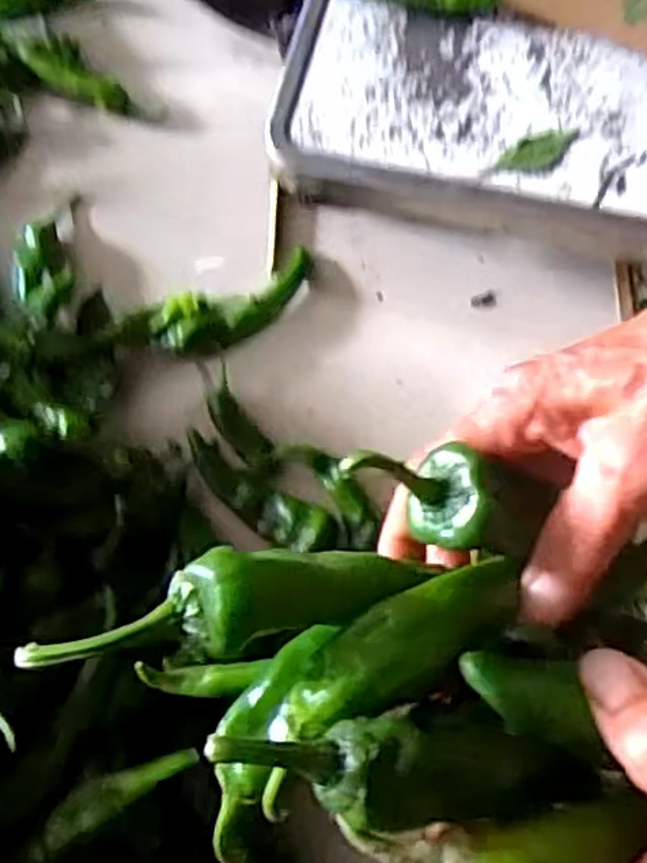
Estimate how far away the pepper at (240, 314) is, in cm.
57.1
